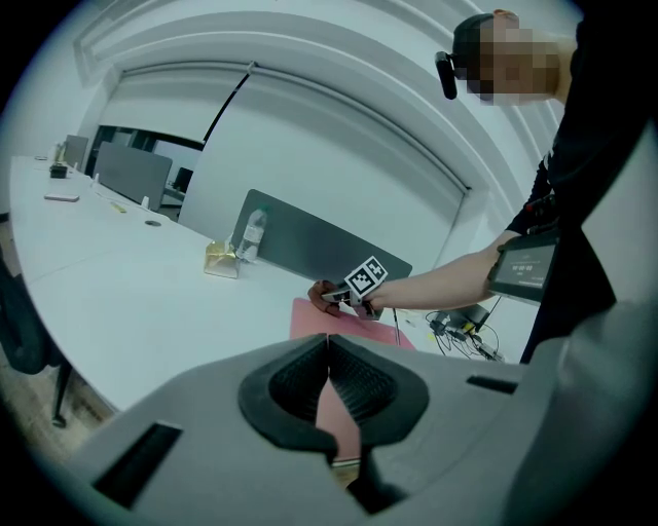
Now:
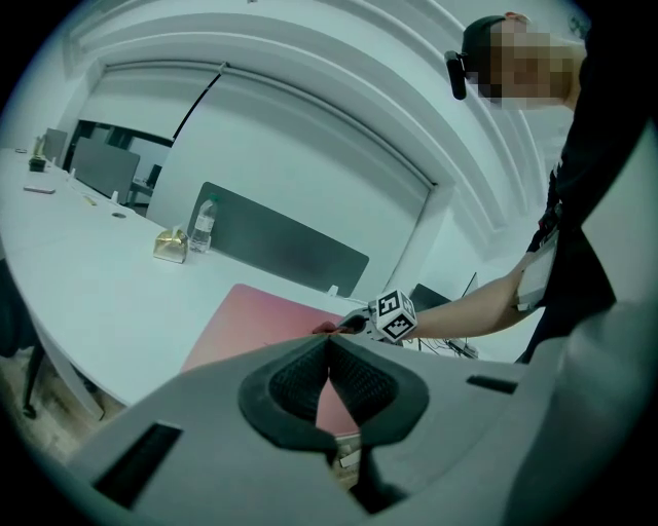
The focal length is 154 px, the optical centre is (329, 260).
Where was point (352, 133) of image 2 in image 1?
[389, 136]
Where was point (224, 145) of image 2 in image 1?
[260, 148]
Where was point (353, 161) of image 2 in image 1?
[391, 166]
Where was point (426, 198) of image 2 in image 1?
[460, 203]
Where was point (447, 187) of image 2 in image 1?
[481, 192]
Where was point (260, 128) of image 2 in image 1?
[297, 131]
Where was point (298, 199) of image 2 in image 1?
[339, 205]
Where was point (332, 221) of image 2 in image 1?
[372, 227]
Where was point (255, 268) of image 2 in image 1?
[303, 278]
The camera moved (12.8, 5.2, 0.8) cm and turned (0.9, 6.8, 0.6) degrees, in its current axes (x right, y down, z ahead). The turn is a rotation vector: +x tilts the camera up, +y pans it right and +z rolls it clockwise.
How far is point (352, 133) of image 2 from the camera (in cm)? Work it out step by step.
In image 1: (389, 136)
Lens distortion: too large to triangulate
Depth by eye ≈ 83.2 cm
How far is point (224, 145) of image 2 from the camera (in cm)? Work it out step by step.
In image 1: (260, 148)
Lens distortion: too large to triangulate
Depth by eye ≈ 66.1 cm
